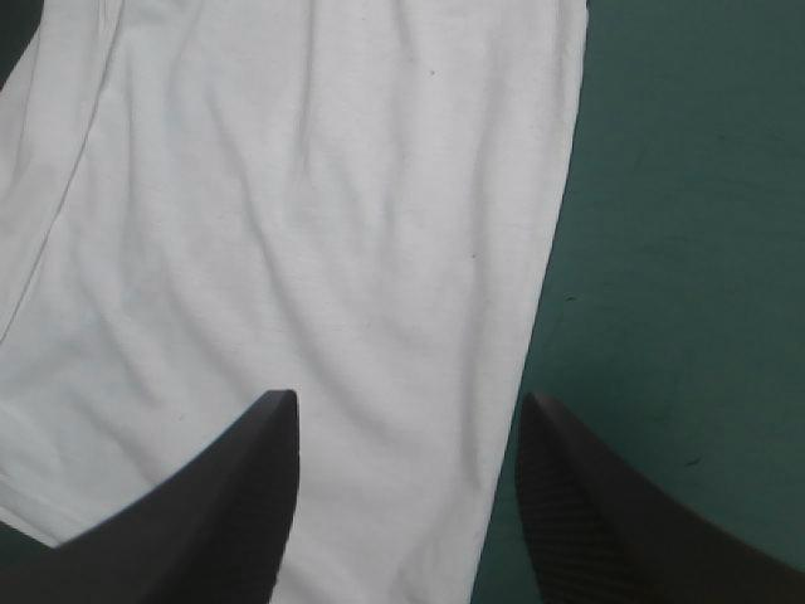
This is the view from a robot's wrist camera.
| the fabric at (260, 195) forward offset from the jaw tips along the approach axis | 26 centimetres |
| the fabric lateral displacement from the gripper axis | 8 centimetres left |
